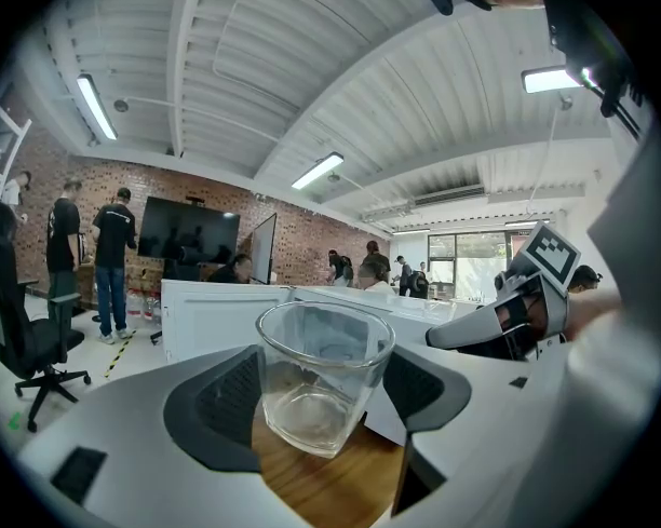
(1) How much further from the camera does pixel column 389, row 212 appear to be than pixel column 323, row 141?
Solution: 7.4ft
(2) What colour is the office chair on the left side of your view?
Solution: Black
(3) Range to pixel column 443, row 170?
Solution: 8.0ft
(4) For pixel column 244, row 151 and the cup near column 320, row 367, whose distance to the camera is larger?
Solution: pixel column 244, row 151
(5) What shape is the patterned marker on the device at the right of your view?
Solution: The patterned marker is square.
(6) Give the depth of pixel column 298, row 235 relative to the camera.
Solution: 12.2ft
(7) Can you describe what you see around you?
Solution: A clear glass is right in front of me, between my gripper's grey and black fingers, above a wooden surface. Beyond it is a large room with a brick wall, dark screens and several people standing or sitting. The ceiling is white and ribbed, with bright strip lights.
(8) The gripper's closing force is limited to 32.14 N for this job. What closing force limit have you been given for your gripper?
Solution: My gripper's closing force is limited to 32.14 N.
